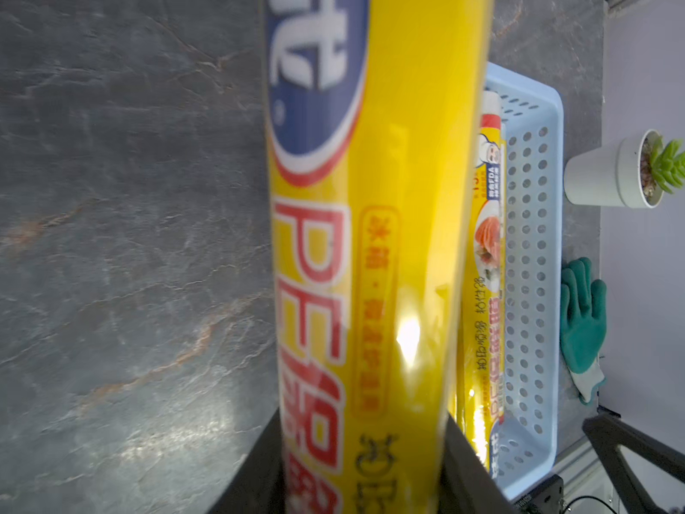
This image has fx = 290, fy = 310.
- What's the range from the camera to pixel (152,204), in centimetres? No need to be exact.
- Roughly 20 cm
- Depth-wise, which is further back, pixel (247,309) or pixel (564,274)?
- Pixel (564,274)
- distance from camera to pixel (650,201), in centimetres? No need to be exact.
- Roughly 35 cm
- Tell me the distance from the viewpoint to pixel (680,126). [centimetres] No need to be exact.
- Roughly 43 cm
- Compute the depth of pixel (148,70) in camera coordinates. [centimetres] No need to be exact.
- Roughly 19 cm
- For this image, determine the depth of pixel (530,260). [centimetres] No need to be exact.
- Roughly 29 cm
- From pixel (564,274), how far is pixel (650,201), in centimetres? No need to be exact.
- Roughly 13 cm
